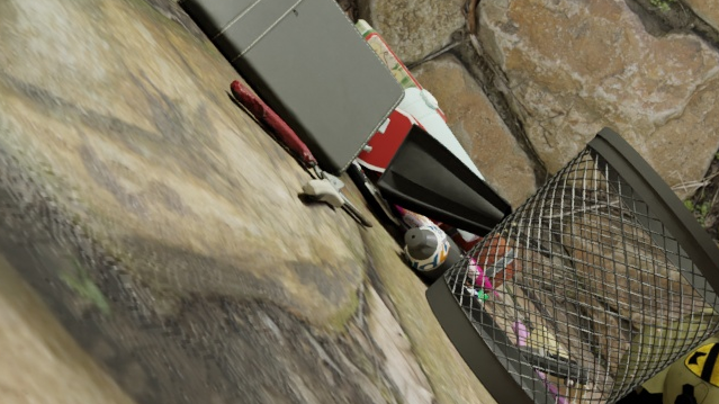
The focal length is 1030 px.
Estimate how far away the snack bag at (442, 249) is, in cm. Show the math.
Opposite edges: (393, 207), (481, 240)
True size ≈ 11.5 cm
Apparent size = √((481 - 393)² + (240 - 207)²) = 94 px
Distance = focal length · true size / apparent size = 1030 · 11.5 / 94 = 126.0 cm
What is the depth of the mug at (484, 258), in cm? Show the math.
Opposite edges: (479, 240), (500, 286)
True size ≈ 6.9 cm
Apparent size = √((500 - 479)² + (286 - 240)²) = 51 px
Distance = focal length · true size / apparent size = 1030 · 6.9 / 51 = 139.4 cm
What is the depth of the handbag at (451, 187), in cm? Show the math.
Opposite edges: (390, 155), (488, 234)
True size ≈ 13.5 cm
Apparent size = √((488 - 390)² + (234 - 155)²) = 126 px
Distance = focal length · true size / apparent size = 1030 · 13.5 / 126 = 110.4 cm
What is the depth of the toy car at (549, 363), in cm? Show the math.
Opposite edges: (521, 353), (587, 375)
True size ≈ 8.3 cm
Apparent size = √((587 - 521)² + (375 - 353)²) = 70 px
Distance = focal length · true size / apparent size = 1030 · 8.3 / 70 = 122.1 cm
